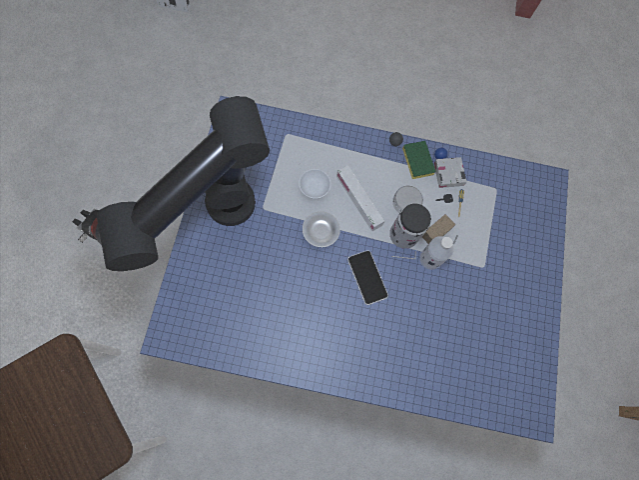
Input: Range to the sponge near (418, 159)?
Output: approximately 1.51 m
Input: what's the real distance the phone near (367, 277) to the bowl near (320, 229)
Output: approximately 0.19 m
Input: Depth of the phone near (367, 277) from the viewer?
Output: approximately 1.41 m
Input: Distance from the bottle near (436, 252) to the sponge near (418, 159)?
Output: approximately 0.33 m
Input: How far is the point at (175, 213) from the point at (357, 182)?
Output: approximately 0.58 m
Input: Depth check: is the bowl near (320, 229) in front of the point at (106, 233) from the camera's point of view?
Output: no
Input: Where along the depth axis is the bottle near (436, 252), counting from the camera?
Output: approximately 1.32 m
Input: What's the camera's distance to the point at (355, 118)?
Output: approximately 2.36 m
